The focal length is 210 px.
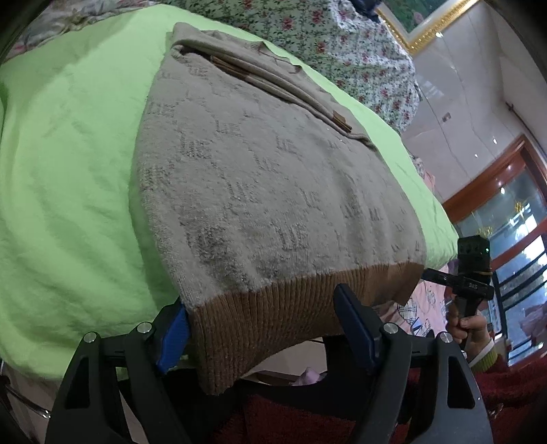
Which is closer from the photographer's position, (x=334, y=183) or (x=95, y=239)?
(x=95, y=239)

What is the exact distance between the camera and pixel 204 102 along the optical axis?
0.187 metres

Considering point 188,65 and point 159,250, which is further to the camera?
point 188,65

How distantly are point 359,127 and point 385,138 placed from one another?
317mm

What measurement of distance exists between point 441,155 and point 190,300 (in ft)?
7.855

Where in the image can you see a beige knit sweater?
[259,170]

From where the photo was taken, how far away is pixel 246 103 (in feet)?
0.761

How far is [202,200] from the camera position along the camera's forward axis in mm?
132

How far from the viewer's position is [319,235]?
0.596ft

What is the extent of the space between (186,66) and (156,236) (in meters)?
0.245

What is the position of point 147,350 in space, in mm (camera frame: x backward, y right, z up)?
(-58, -45, -45)

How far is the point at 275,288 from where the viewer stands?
133 mm

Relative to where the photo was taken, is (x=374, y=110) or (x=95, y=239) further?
(x=374, y=110)

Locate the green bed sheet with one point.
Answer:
[68,170]

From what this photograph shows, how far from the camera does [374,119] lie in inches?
28.63

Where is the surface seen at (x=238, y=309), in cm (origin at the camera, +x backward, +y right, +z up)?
(-11.4, -1.8, -4.6)

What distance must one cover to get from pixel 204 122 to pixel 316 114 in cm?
26.7

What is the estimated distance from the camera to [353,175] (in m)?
0.291

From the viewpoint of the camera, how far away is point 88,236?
0.283 ft

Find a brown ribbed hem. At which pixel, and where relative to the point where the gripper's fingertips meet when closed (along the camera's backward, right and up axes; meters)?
(273, 317), offset (0.000, 0.003, -0.023)
